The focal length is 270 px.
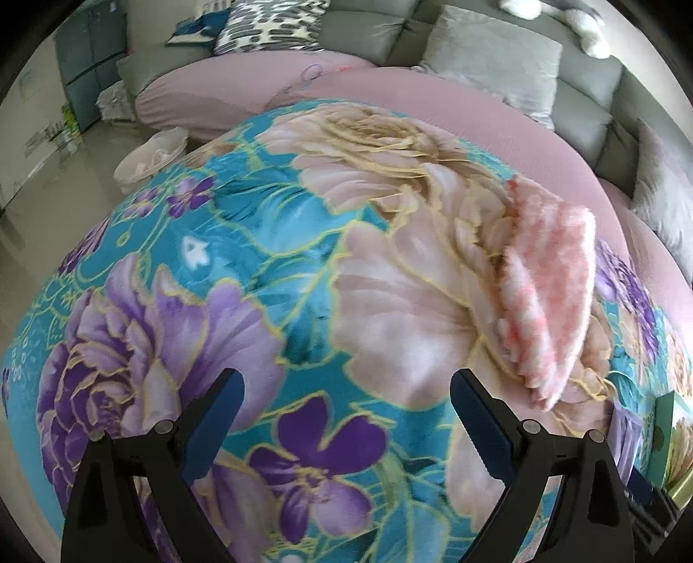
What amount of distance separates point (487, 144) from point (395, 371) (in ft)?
1.153

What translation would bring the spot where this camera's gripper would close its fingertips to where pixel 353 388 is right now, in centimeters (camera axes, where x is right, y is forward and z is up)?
(0.4, -0.7, -0.9)

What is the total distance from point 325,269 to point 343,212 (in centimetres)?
4.5

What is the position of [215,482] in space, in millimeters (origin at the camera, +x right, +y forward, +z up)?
(-62, 93, -87)

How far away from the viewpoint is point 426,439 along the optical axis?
4.54 inches

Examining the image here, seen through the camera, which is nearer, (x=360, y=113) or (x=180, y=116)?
(x=360, y=113)

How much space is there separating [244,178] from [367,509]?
0.749 ft

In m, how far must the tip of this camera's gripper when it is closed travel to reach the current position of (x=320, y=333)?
0.021

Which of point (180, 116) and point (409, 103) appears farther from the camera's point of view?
point (180, 116)

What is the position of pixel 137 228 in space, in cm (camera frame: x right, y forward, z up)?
(-15.8, 15.2, 5.3)

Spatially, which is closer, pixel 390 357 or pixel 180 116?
pixel 390 357

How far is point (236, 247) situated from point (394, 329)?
4.18 inches

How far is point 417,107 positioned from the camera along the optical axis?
0.328 m

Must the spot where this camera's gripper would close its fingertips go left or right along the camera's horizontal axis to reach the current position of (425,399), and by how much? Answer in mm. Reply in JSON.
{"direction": "right", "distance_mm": 42}

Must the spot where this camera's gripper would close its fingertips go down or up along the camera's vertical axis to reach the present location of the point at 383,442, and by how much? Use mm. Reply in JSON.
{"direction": "down", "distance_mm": 34}

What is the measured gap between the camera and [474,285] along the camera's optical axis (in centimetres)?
15.6

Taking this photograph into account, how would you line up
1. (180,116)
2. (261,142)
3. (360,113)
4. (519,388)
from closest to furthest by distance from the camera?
1. (519,388)
2. (261,142)
3. (360,113)
4. (180,116)

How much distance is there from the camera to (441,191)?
7.82 inches

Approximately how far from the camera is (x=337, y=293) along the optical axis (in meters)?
0.145

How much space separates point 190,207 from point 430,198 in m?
0.184

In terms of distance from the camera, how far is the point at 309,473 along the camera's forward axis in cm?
10.1

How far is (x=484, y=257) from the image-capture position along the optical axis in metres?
0.170

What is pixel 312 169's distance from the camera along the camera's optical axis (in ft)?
0.619

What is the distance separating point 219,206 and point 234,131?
0.137 metres

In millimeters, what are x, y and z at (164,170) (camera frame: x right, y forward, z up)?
(-177, 194, 125)

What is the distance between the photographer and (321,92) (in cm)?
36.5

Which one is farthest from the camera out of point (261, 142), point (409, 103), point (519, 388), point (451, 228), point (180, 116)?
point (180, 116)
